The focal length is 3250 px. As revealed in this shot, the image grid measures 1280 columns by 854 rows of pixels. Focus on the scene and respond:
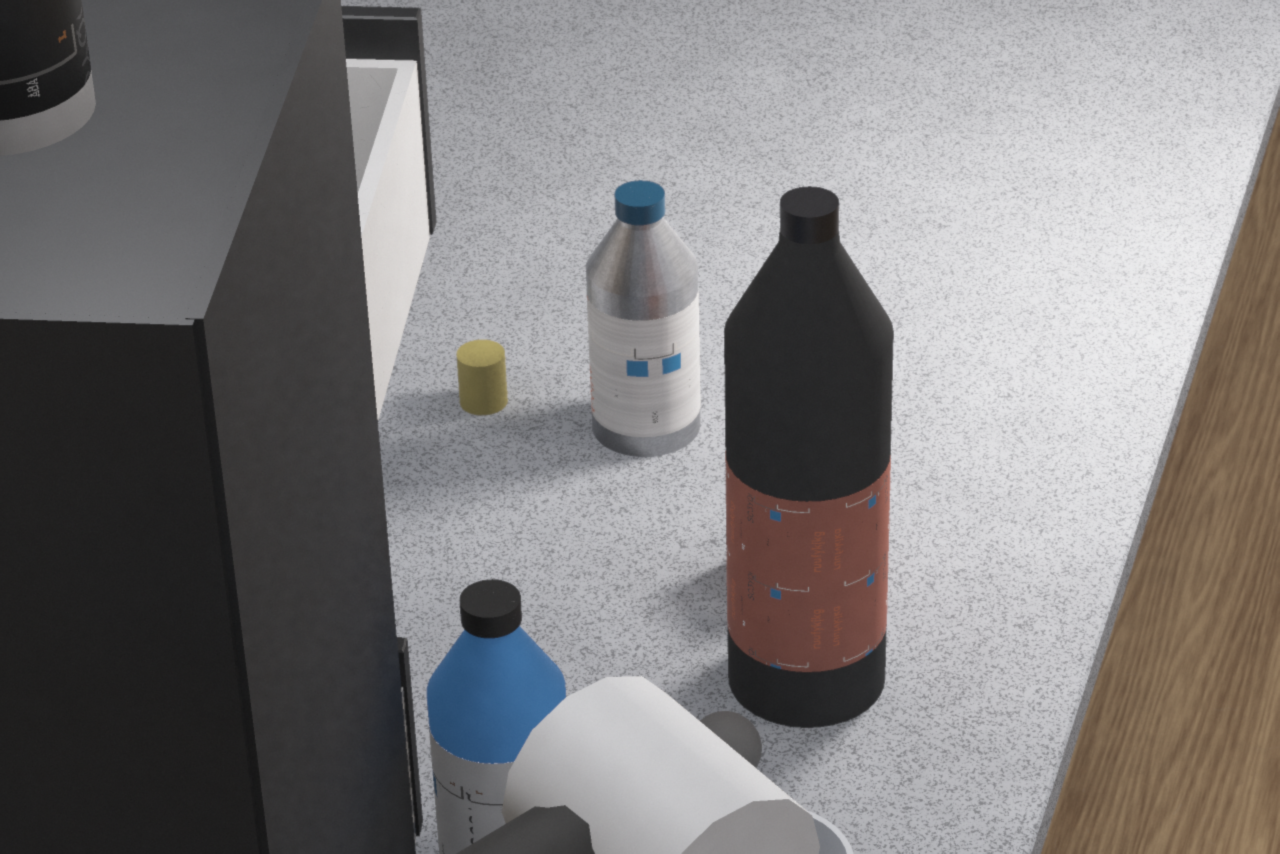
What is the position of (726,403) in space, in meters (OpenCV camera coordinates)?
(0.045, -0.012, 1.703)

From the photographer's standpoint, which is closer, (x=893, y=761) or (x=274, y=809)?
(x=274, y=809)

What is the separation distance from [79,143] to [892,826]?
67.8 centimetres

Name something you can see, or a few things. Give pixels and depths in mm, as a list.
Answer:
- cylinder (482, 377): 2018 mm

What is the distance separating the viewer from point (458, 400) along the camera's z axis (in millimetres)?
2049

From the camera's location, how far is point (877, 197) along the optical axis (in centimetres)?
223.4

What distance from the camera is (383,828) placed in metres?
1.538

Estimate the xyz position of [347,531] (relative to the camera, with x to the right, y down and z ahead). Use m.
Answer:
(-0.127, 0.046, 1.417)

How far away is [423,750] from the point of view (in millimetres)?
1778

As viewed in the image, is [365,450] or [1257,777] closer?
[365,450]

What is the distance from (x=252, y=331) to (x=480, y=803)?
18.34 inches

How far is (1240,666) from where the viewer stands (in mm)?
3142

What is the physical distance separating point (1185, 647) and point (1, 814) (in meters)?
2.050

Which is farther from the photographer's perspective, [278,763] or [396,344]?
[396,344]

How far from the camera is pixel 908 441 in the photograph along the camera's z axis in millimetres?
2001

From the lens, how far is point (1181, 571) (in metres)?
3.264

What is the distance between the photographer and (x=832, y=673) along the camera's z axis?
5.789ft

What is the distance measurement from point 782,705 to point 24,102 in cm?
69.9
